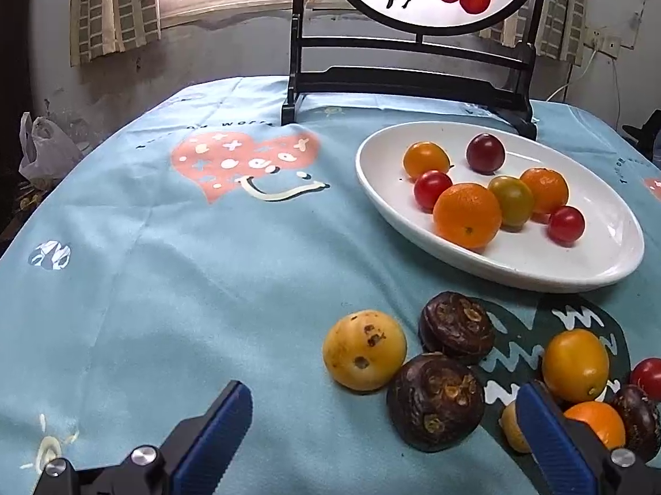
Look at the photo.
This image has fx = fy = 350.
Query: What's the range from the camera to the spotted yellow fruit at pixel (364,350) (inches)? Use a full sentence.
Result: In this image, the depth of the spotted yellow fruit at pixel (364,350) is roughly 5.9in.
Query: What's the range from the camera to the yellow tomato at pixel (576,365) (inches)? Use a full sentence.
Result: In this image, the depth of the yellow tomato at pixel (576,365) is roughly 6.0in.
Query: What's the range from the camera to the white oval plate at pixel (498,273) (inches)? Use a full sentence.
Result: In this image, the depth of the white oval plate at pixel (498,273) is roughly 7.6in.
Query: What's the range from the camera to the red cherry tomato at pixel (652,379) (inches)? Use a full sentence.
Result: In this image, the depth of the red cherry tomato at pixel (652,379) is roughly 6.2in.
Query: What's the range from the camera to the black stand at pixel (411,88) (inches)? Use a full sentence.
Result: In this image, the depth of the black stand at pixel (411,88) is roughly 18.0in.
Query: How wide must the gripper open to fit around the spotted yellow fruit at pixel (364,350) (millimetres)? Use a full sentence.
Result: Side to side, the width of the spotted yellow fruit at pixel (364,350) is about 35mm.
